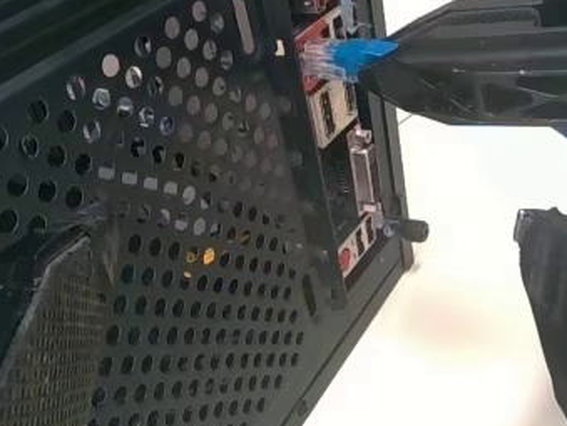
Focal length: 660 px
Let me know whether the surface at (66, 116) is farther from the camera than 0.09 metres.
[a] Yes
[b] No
a
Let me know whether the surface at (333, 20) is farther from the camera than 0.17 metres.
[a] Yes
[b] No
a
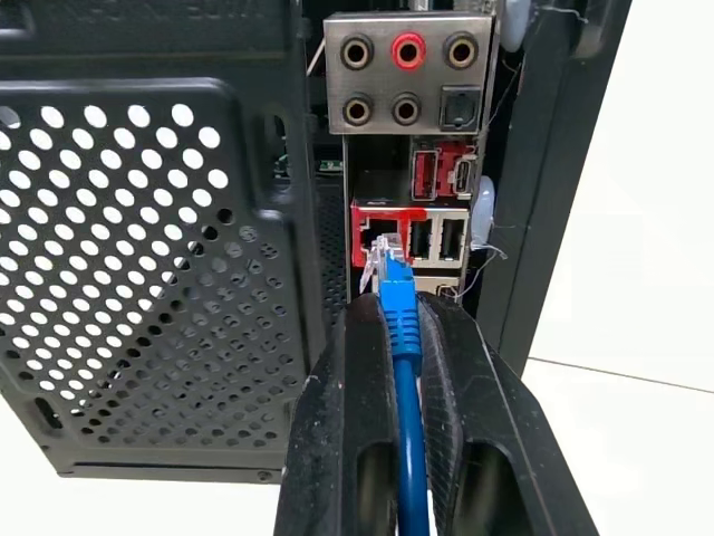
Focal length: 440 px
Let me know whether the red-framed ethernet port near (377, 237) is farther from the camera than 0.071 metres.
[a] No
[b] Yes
b
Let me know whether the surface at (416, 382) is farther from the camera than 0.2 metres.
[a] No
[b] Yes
a
